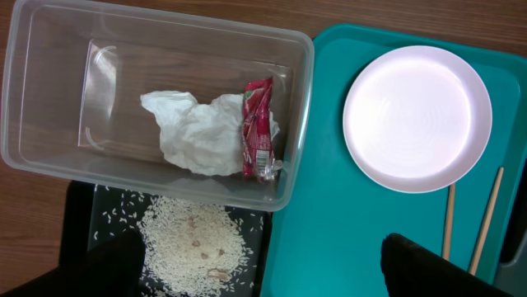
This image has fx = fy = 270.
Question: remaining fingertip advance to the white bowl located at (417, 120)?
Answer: Looks like 0.267 m.

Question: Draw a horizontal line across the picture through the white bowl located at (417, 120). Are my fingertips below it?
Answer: Yes.

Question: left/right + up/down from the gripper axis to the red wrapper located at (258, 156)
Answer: You'd move 0.007 m to the left and 0.082 m down.

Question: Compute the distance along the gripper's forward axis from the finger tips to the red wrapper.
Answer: Roughly 0.221 m ahead of the tips.

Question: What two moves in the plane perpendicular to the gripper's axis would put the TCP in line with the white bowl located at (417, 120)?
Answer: The sideways and vertical offset from the gripper's axis to the white bowl located at (417, 120) is 0.206 m to the right and 0.052 m down.

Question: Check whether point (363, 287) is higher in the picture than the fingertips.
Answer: No.

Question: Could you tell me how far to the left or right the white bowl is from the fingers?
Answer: I'd say 0.206 m to the right.

